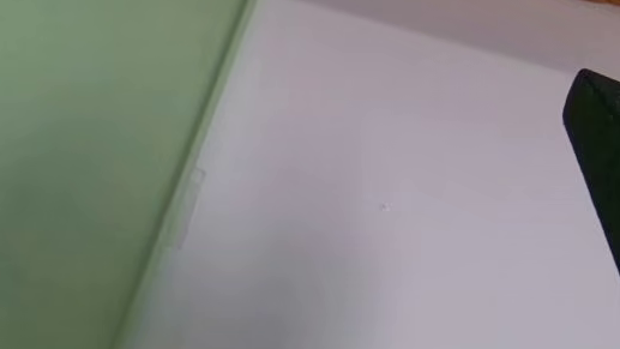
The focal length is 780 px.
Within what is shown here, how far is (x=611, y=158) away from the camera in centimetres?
11.3

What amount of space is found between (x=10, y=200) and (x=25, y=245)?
0.058ft

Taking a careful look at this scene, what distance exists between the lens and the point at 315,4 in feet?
1.03

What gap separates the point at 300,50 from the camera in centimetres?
30.4

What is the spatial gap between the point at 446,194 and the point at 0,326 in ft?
0.52

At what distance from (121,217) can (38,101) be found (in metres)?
0.06

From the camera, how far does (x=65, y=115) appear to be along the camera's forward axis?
0.28m

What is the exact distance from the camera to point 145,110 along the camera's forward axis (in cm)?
28.1

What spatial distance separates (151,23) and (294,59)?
0.189ft

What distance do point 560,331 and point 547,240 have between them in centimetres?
3.2

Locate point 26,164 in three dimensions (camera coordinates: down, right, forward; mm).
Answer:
(-3, -100, 265)

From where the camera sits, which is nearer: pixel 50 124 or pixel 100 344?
pixel 100 344

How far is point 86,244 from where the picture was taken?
25.7cm

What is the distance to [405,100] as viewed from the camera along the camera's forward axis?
0.30 meters

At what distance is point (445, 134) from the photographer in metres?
0.30

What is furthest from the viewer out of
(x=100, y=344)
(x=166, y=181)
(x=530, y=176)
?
(x=530, y=176)

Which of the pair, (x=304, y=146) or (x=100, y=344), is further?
(x=304, y=146)

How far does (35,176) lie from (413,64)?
149 millimetres

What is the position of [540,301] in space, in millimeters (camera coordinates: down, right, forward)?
(42, 75, 275)

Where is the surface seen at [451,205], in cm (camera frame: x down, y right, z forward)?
(1.1, 4.8, 28.5)

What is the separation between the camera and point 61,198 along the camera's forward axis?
262mm

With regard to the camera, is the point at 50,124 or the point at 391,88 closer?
the point at 50,124

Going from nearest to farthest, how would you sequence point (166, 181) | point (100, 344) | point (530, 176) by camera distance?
point (100, 344)
point (166, 181)
point (530, 176)
